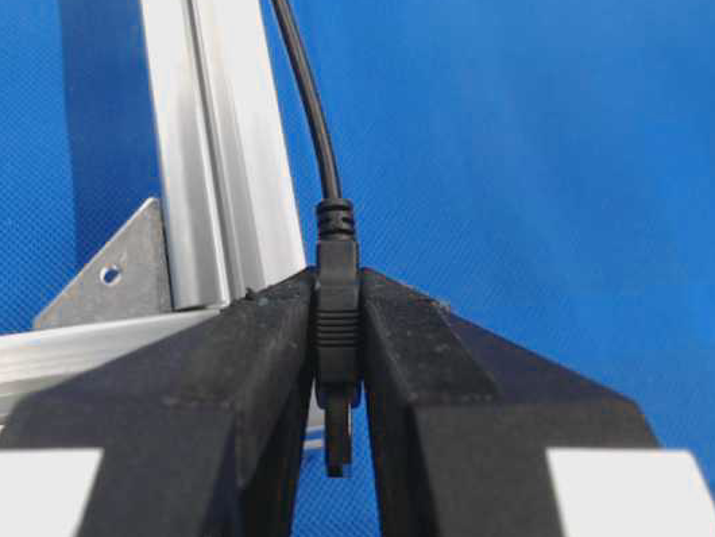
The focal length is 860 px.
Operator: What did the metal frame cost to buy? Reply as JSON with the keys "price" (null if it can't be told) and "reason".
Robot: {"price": null, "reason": "The photo can't show what the metal frame cost."}
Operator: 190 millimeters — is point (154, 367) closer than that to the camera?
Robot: Yes
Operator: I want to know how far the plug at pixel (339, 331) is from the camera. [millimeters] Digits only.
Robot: 140
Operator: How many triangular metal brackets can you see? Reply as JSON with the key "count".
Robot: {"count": 1}
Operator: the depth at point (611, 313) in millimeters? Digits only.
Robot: 234
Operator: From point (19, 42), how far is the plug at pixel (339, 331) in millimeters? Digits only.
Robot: 153
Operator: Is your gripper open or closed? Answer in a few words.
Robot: Closed on a black connector.
